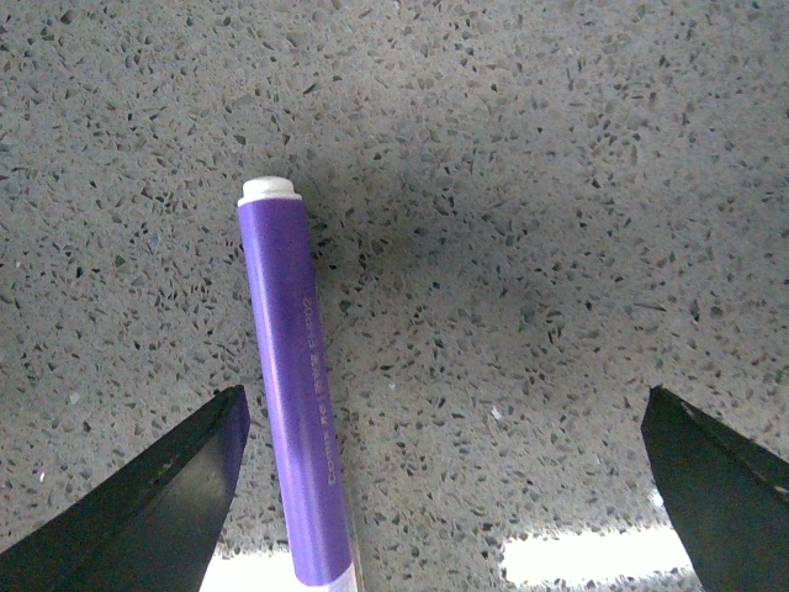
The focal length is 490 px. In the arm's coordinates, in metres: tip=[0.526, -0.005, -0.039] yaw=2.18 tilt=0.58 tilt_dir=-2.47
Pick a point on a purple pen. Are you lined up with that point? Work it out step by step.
Purple pen: pixel (273, 215)
Spot straight below the gripper: (430, 391)
Gap right in the picture ≈ -0.038 m
Gap up in the picture ≈ 0.041 m
Picture right, in the arm's axes = (cos(yaw), sin(yaw)) = (cos(2.18), sin(2.18)) = (-0.572, 0.820)
Picture up, in the arm's axes = (-sin(yaw), cos(yaw)) = (-0.820, -0.572)
Move = gap right × picture right + gap up × picture up = -0.038 × (-0.572, 0.820) + 0.041 × (-0.820, -0.572) = (-0.012, -0.055) m
Target = tip + move = (0.526, -0.005) + (-0.012, -0.055) = (0.514, -0.060) m
Distance to move = √((-0.012)² + (-0.055)²) = 0.056 m
Lined up (within 0.02 m)? 0.056 ≥ 0.02, so no
